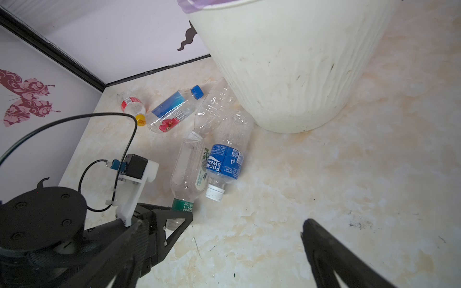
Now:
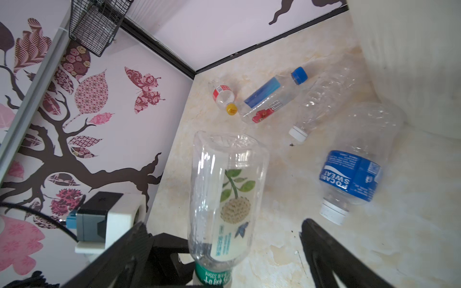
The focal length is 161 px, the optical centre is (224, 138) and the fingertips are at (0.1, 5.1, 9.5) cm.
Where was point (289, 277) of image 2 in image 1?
[187, 264]
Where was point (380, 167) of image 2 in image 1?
[240, 152]
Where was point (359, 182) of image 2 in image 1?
[226, 164]
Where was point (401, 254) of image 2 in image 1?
[255, 212]
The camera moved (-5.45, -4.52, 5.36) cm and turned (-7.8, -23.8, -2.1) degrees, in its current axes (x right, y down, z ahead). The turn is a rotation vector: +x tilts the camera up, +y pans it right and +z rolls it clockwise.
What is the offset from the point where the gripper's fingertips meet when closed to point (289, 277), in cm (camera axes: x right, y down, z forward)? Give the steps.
Same point in image 1: (187, 264)
Lens distortion: small
Corrected for the turn = (187, 264) rotated by (7.8, 23.8, 2.1) degrees = (251, 231)
Shift in y = 231 - 277 = -46 px
Pixels from centre = 231 - 138 = 93 px
Depth = (focal length * move down - pixels from centre * move ahead) / shift = (161 * (-4.52) - 93 * 5.36) / (-46) = (-727.72 - 498.48) / (-46) = -1226.2 / (-46) = 26.7 cm
Right of the camera ≈ 10.8 cm
Down from the camera ≈ 21.5 cm
From the fingertips = (right, down, depth) - fingertips = (10.8, 21.5, 26.7) - (0.1, 5.1, 9.5) = (10.7, 16.4, 17.2) cm
Between the fingers? no
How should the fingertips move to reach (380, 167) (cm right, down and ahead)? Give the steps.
Same point in image 1: (240, 152)
Lens distortion: small
Corrected for the turn = (240, 152) rotated by (7.8, 23.8, 2.1) degrees = (315, 132)
Shift in x = 315 - 380 = -65 px
Pixels from centre = 315 - 224 = 91 px
Depth = (focal length * move right - pixels from centre * move ahead) / shift = (161 * (-5.45) - 91 * 5.36) / (-65) = (-877.45 - 487.76) / (-65) = -1365.21 / (-65) = 21.0 cm
Right of the camera ≈ 20.4 cm
Down from the camera ≈ 3.6 cm
From the fingertips = (right, down, depth) - fingertips = (20.4, 3.6, 21.0) - (0.1, 5.1, 9.5) = (20.3, -1.5, 11.5) cm
Between the fingers? no
